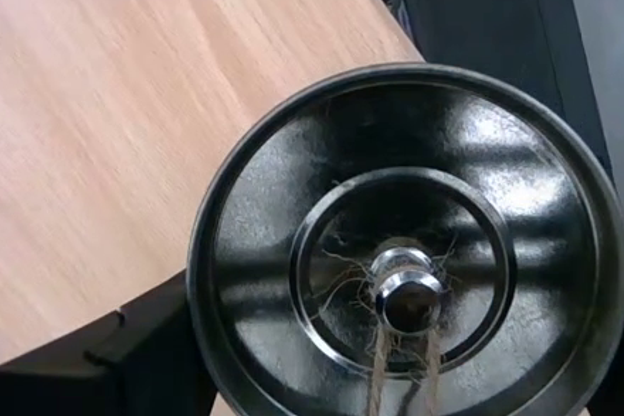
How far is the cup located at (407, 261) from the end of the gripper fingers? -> Roughly 3.2 centimetres.
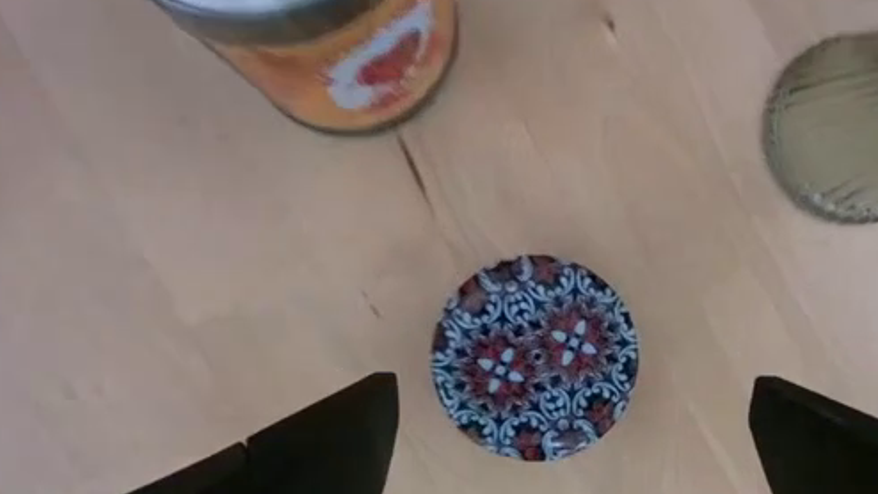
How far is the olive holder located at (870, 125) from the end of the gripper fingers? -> Roughly 14.7 centimetres.
